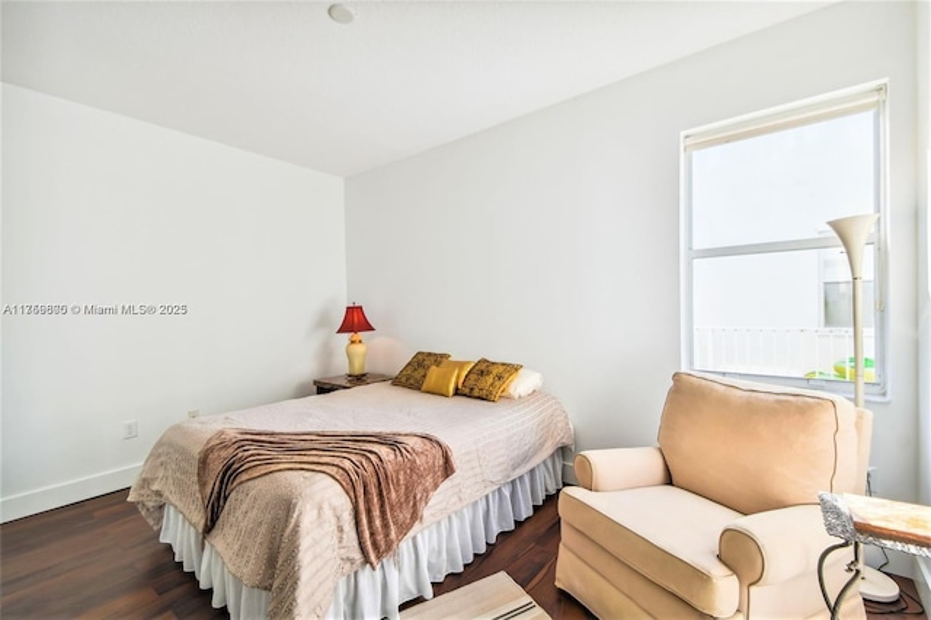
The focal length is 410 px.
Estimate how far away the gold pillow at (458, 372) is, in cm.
293.9
